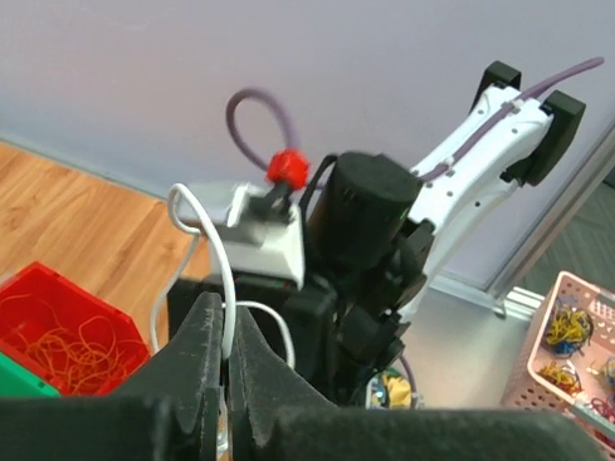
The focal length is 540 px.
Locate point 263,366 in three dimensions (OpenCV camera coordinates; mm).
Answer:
(-8, 24, 96)

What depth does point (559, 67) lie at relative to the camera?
78.6cm

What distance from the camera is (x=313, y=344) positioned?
11.21 inches

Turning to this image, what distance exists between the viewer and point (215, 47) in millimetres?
817

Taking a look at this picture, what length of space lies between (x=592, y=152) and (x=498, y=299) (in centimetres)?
28.3

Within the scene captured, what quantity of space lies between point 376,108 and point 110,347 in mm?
523

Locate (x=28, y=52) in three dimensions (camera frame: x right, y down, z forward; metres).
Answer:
(-0.465, -0.300, 0.853)

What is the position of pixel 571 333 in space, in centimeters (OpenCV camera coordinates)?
(39.5, 15.7, 88.1)

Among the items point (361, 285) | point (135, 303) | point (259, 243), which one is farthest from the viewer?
point (135, 303)

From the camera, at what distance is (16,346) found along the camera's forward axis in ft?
1.886

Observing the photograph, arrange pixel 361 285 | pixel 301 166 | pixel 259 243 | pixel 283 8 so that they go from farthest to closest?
pixel 283 8 > pixel 361 285 > pixel 301 166 > pixel 259 243

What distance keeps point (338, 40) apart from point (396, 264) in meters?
0.488

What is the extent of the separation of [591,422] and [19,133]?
1002 millimetres

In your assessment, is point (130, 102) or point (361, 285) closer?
point (361, 285)

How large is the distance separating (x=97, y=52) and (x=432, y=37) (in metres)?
0.509

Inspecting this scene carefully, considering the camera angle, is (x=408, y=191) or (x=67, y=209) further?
(x=67, y=209)

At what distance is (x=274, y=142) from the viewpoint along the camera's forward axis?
90.1 centimetres

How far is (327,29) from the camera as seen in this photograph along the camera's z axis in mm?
788

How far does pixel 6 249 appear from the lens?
2.284 feet

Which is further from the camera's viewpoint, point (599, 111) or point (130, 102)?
point (130, 102)

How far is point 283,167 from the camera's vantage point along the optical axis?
0.331m

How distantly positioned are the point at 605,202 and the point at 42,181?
3.592m

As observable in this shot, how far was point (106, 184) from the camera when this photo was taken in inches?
34.52
